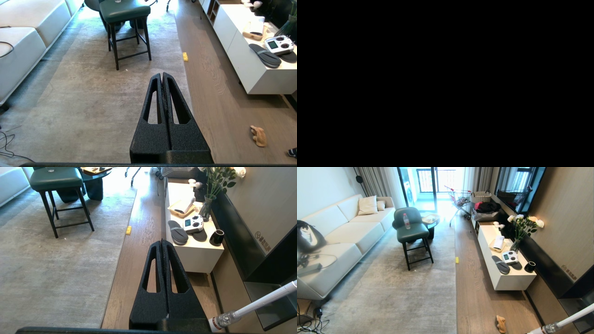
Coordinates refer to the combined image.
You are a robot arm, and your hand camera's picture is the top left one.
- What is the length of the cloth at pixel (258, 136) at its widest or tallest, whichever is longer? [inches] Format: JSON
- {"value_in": 5.5}
